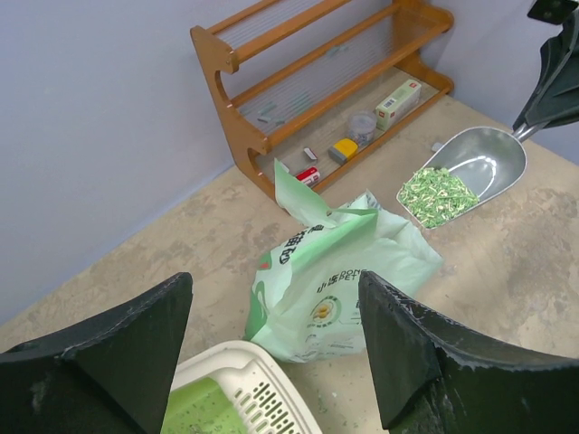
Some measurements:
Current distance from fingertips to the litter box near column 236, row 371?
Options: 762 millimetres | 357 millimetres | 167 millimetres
357 millimetres
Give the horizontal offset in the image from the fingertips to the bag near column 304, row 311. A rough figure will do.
Right: 20 millimetres
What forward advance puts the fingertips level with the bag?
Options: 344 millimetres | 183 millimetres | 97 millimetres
97 millimetres
